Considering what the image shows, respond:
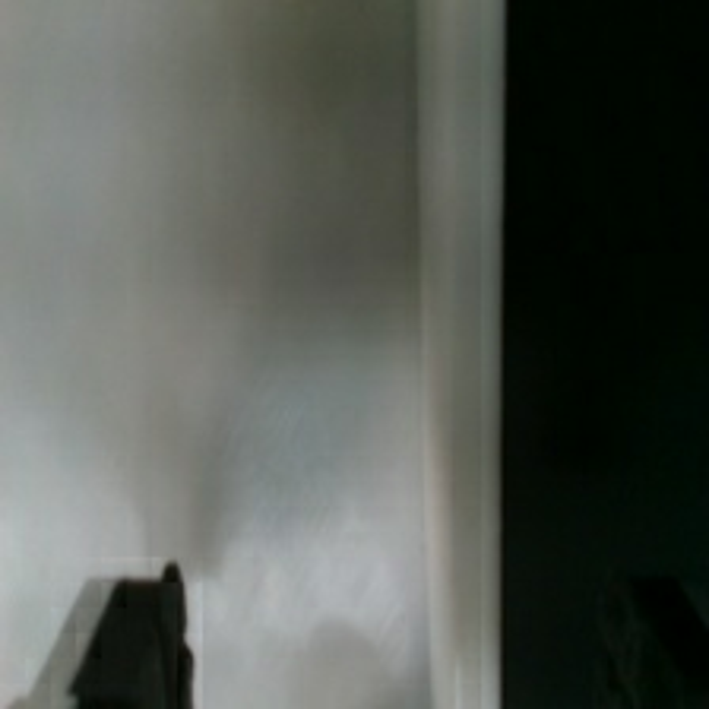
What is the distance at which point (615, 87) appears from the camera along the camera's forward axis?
87 mm

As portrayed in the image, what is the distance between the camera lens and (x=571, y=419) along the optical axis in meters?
0.095

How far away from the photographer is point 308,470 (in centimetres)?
9.4

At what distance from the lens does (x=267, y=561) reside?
95mm

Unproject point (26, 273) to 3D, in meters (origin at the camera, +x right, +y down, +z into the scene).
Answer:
(-0.057, -0.007, 0.086)

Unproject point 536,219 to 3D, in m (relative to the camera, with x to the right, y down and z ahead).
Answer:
(0.032, -0.013, 0.090)

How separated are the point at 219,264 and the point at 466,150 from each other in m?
0.044

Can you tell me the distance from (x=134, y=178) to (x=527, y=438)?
7.5 cm

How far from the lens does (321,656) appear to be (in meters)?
0.099

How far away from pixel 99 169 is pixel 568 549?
95mm

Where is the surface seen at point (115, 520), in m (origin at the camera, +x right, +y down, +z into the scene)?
(-0.045, 0.018, 0.093)

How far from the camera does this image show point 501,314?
3.44 inches

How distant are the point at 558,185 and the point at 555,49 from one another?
0.043ft

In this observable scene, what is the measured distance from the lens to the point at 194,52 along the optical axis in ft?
0.272

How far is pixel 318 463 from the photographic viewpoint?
94mm

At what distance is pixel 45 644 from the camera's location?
96 mm

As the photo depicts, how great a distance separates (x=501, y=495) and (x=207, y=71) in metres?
0.067
